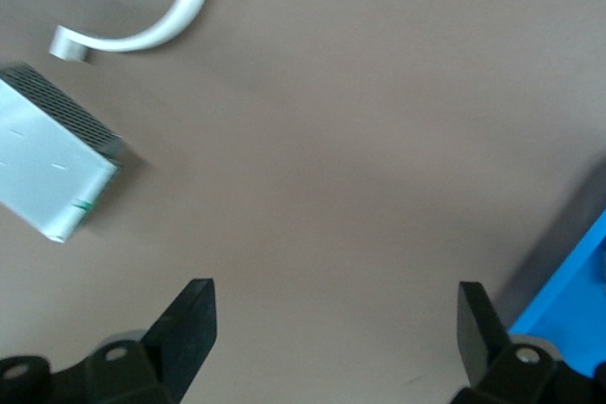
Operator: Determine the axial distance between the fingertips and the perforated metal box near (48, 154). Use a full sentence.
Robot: Looking down the gripper's axis, the fingertips are behind the perforated metal box near (48, 154) by 8.5 in.
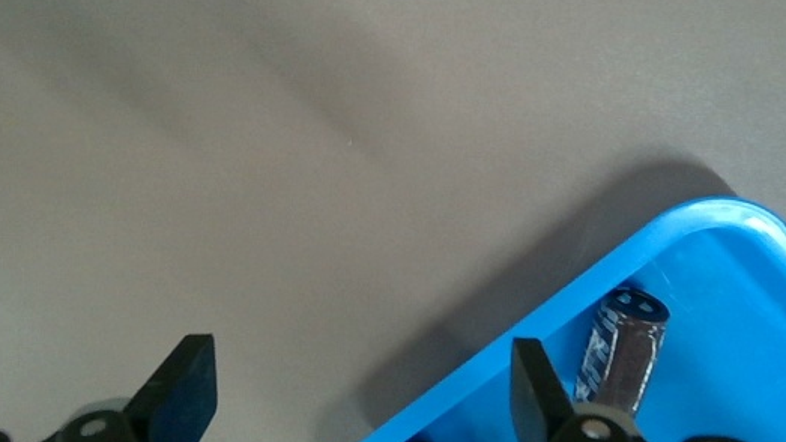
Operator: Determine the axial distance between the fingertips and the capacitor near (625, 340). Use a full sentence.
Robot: Looking down the gripper's axis, the fingertips are behind the capacitor near (625, 340) by 3.5 in.
